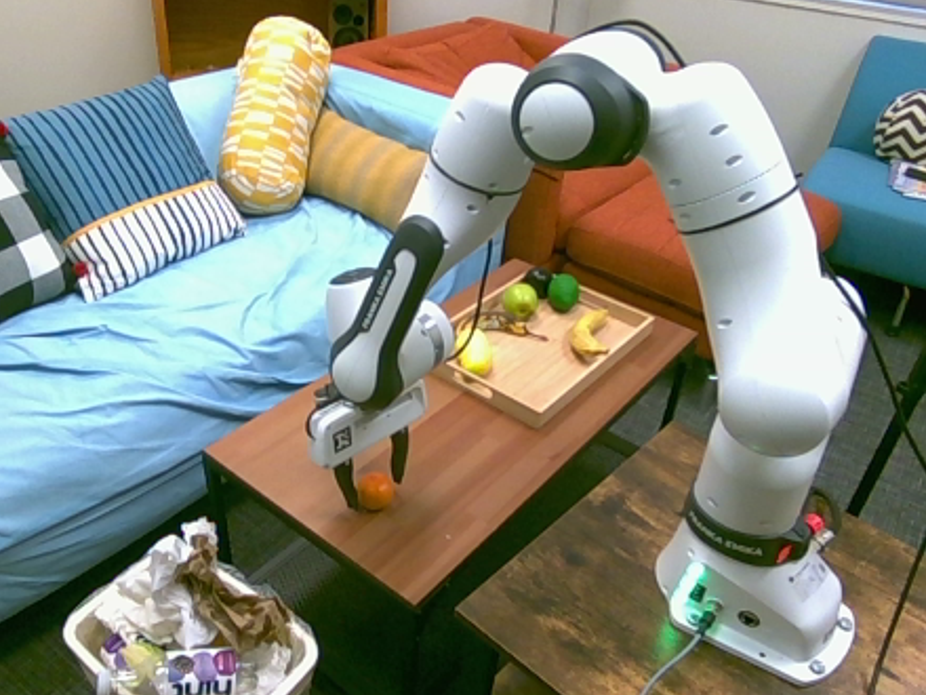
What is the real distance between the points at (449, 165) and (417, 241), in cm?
8.6
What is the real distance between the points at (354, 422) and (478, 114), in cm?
47.4
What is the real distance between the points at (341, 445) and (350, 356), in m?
0.200
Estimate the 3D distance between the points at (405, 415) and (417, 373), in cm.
20.8
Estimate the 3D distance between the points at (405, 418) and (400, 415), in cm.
1.0
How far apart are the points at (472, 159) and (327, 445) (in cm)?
44.7
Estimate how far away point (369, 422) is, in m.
1.175
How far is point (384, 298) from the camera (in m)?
0.948
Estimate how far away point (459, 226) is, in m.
0.904
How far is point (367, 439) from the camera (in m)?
1.180
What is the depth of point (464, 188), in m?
0.890
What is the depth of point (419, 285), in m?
0.922
